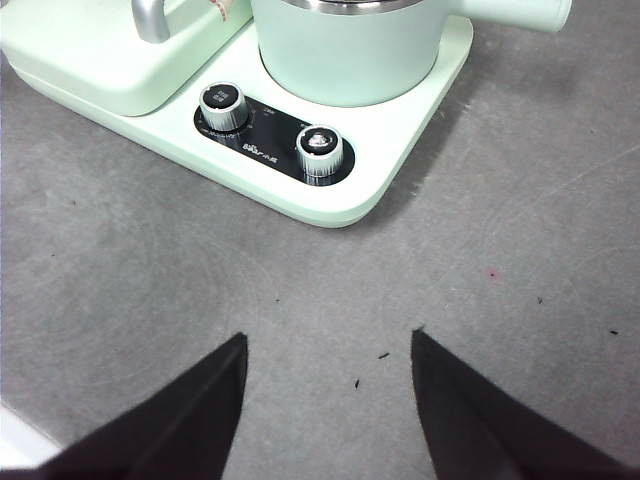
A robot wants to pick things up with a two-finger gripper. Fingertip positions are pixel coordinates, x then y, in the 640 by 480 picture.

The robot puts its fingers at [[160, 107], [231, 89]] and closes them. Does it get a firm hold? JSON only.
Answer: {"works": false, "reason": "blocked"}

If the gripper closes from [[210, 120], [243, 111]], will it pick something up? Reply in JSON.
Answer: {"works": false, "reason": "too_narrow"}

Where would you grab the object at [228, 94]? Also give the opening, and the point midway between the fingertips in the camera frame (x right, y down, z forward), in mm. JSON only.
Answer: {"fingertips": [[190, 121], [261, 105]], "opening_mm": 56, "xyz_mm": [-78, -97, 348]}

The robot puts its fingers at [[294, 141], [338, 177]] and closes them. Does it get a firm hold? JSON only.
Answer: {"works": true}

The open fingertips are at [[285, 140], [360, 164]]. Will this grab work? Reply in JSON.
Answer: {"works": true}

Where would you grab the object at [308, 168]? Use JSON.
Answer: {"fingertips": [[282, 156], [358, 154]]}

